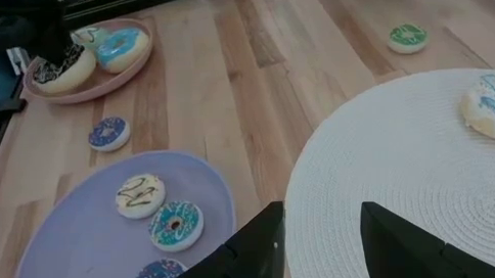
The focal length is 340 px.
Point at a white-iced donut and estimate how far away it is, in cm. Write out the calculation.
Location: (141, 192)
Edges: (116, 196), (165, 196)
Span in pixels = 165 - 116 = 49 px
True span ~ 4.9 cm
Depth = focal length * true span / span in pixels = 340 * 4.9 / 49 = 34.0 cm
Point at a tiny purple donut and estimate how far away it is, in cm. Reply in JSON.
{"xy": [162, 271], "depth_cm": 27.5}
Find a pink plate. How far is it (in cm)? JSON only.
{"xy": [102, 83], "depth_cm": 48.1}
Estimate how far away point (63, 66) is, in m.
0.445
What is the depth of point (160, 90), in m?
0.463
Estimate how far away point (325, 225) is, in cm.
29.8
